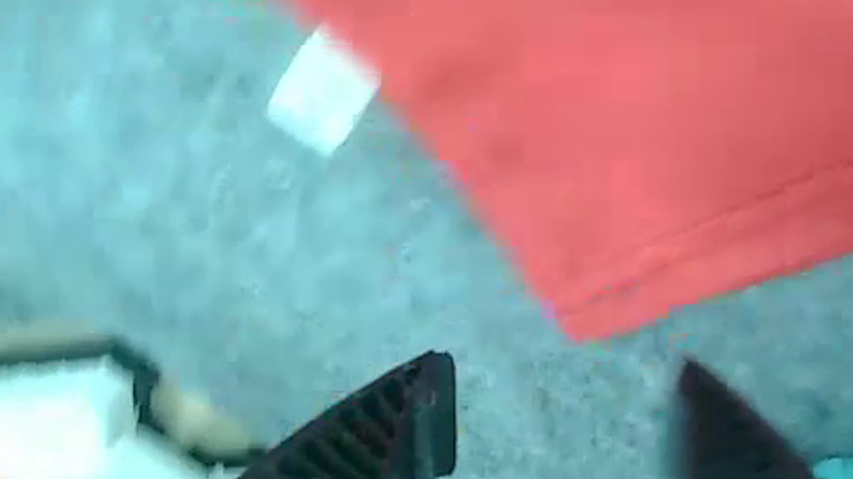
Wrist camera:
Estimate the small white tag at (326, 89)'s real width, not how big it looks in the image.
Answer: Close to 1.7 cm.
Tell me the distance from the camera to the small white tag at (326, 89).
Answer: 17.0 cm or so.
